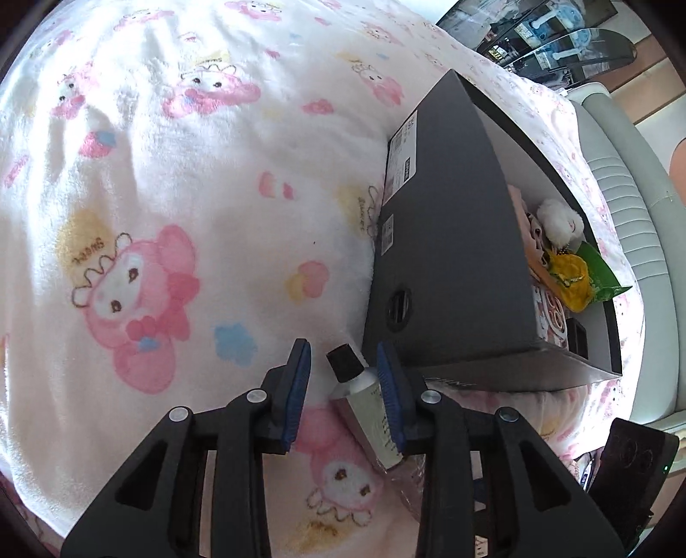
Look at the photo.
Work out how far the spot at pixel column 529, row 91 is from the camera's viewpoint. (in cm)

70.6 centimetres

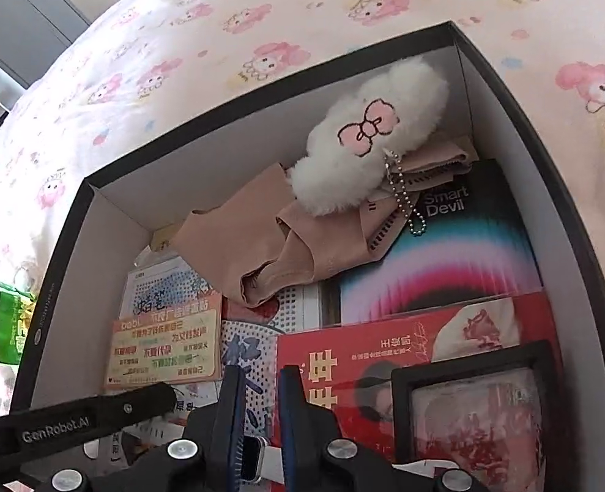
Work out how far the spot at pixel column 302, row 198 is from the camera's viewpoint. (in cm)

20.1 centimetres

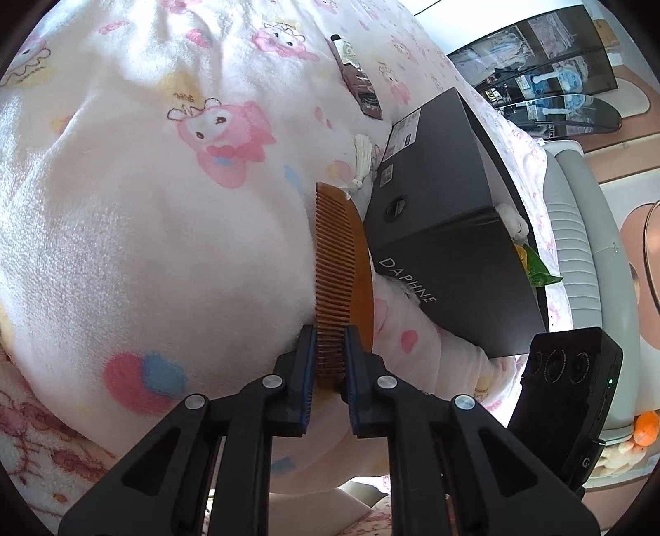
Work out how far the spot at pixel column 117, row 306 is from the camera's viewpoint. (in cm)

6.2 centimetres

